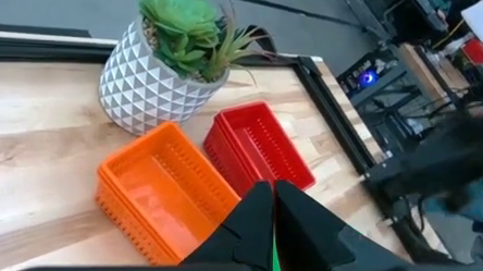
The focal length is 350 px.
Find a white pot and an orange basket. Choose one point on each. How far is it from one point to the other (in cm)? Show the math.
White pot: pixel (147, 97), depth ≈ 40.7 cm
Orange basket: pixel (166, 197), depth ≈ 43.3 cm
Difference in the image plane ≈ 12.1 cm
Depth difference = 43.3 - 40.7 = 2.6 cm
Distance = √(difference in the image plane² + depth difference²) = √(12.1² + 2.6²) = 12.4 cm
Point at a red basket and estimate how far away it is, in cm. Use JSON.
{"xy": [247, 122], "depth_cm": 58.2}
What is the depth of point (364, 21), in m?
4.811
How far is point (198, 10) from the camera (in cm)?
41.9
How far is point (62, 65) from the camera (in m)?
0.448
